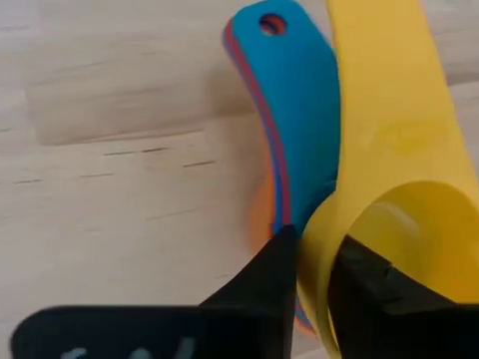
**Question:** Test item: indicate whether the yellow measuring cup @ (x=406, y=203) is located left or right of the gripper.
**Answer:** Right

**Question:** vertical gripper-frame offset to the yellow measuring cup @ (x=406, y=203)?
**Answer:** 0.4 in up

